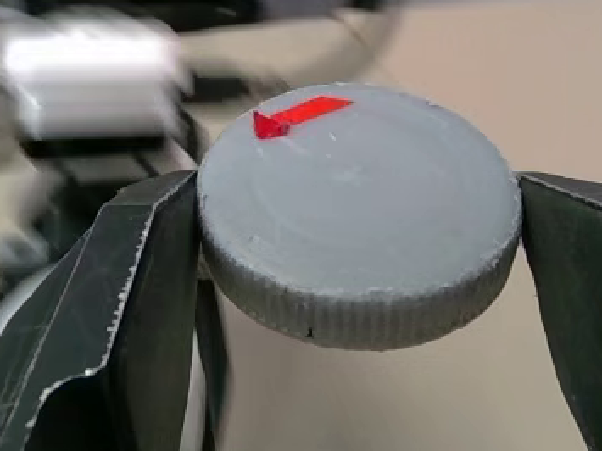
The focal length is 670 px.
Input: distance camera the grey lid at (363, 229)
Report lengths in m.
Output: about 0.090m
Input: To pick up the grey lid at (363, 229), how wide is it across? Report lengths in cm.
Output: about 4.4cm
